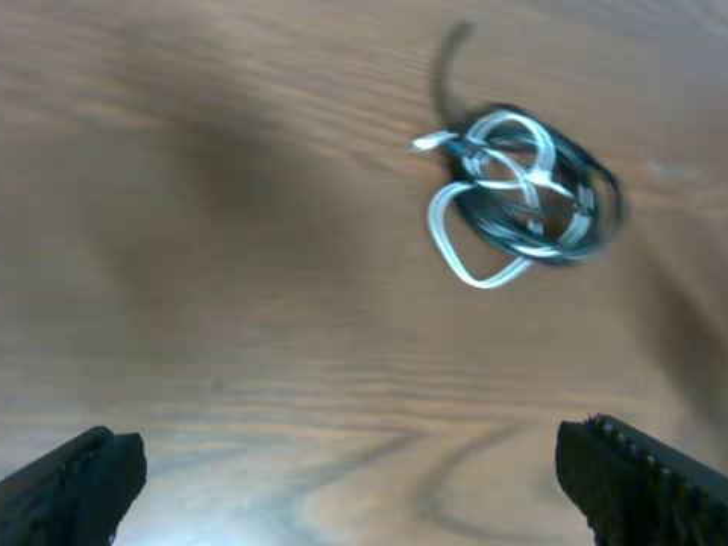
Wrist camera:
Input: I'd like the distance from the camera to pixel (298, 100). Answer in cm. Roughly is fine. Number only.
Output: 34
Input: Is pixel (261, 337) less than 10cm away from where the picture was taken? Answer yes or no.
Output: No
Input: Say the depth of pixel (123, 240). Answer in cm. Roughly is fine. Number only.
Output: 27
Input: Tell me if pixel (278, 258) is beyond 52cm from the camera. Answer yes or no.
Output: No
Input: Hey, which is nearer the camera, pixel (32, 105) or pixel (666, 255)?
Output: pixel (32, 105)
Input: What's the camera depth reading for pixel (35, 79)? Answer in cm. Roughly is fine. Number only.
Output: 27
